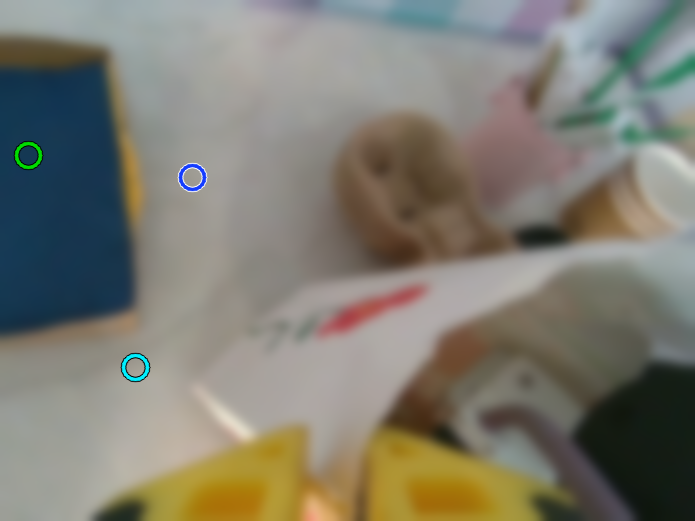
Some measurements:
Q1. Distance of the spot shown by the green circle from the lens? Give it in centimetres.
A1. 31.7

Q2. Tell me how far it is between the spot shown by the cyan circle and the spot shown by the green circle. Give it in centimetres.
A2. 16.5

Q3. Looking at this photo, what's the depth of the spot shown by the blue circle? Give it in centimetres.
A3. 39.8

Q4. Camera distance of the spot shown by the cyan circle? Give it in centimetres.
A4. 33.1

